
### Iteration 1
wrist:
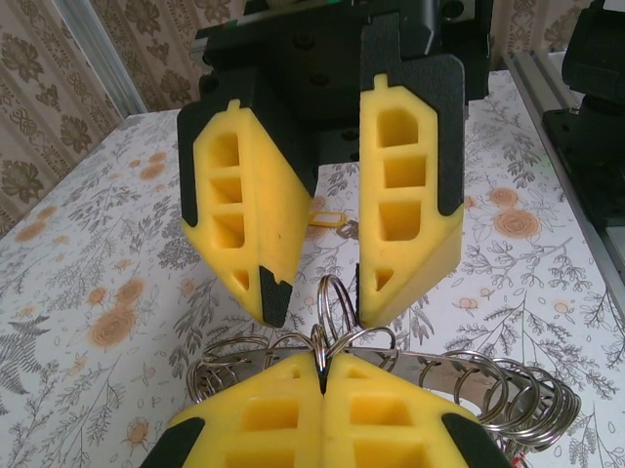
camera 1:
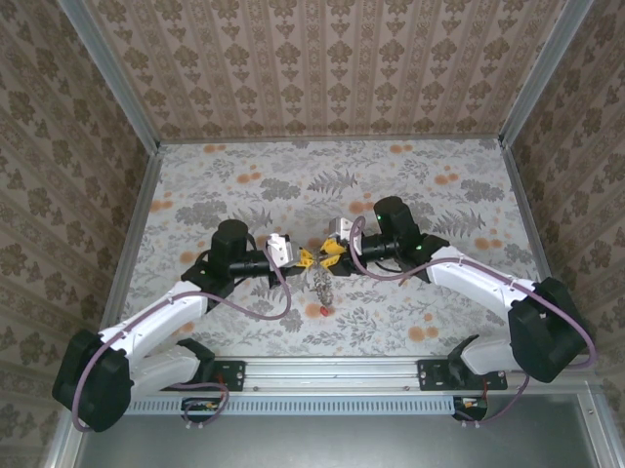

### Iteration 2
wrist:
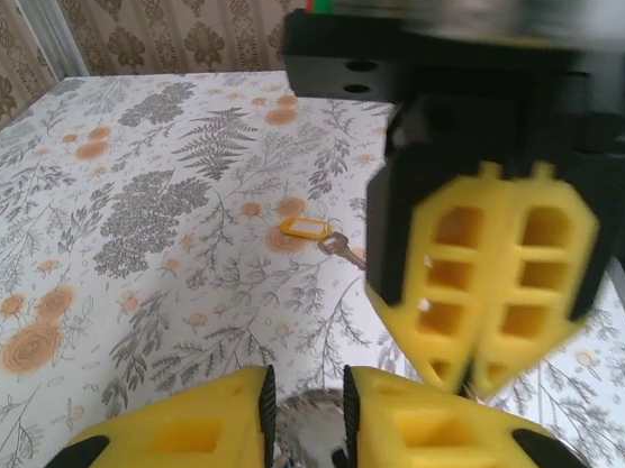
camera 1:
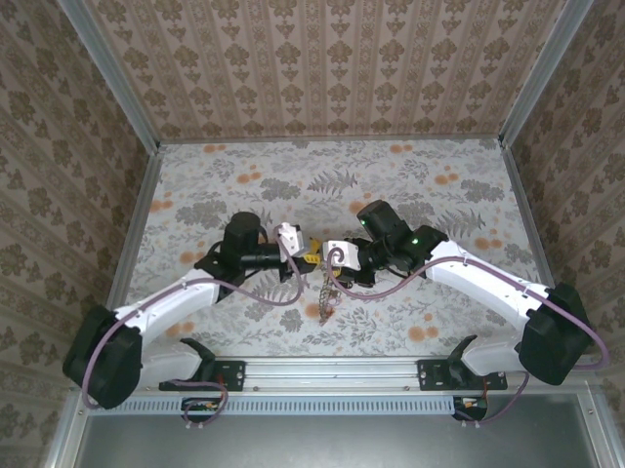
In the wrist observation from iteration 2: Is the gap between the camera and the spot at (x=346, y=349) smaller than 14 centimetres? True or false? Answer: false
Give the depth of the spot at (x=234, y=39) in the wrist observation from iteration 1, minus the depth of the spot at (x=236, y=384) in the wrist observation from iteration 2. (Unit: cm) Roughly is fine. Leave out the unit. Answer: 4
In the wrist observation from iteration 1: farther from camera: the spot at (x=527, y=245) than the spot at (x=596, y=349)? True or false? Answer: true
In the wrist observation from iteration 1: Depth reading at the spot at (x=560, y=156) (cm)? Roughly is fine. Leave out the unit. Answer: 41
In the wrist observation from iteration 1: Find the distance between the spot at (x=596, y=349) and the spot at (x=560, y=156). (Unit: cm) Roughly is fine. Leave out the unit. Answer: 24
